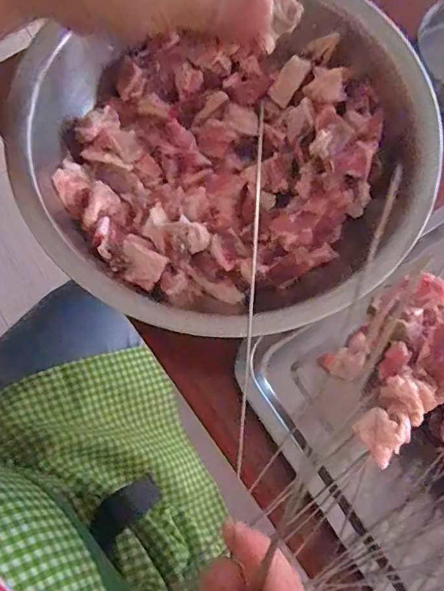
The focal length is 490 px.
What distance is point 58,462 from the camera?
49.4cm

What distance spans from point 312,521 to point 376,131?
0.28m

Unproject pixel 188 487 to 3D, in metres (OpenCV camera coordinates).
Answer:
(-0.043, 0.244, 0.593)

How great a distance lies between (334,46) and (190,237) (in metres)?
0.19

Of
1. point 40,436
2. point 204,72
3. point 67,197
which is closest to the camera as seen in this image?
point 67,197

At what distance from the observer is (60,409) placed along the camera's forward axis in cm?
53.4

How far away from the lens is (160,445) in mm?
607

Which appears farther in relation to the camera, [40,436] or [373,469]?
[40,436]

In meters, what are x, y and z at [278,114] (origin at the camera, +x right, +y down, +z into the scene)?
(0.044, -0.140, 0.408)

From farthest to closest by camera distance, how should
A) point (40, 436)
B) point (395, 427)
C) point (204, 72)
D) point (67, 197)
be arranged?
point (40, 436) > point (204, 72) > point (67, 197) > point (395, 427)

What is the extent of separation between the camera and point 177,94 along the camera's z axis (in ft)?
1.32

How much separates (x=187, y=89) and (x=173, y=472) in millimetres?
425

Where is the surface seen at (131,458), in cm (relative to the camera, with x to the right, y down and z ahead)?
(-10.6, 19.2, 55.2)

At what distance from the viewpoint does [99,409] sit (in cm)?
56.7

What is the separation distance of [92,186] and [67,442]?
0.28 m

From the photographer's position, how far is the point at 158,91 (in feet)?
1.32

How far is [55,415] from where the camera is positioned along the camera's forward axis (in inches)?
20.78

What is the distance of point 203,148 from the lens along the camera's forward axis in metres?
0.41

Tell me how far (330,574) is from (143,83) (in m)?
0.39

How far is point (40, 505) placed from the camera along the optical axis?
0.34m

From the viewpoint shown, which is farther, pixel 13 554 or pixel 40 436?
pixel 40 436

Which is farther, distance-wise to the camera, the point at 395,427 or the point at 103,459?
the point at 103,459

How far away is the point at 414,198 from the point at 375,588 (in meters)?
0.26
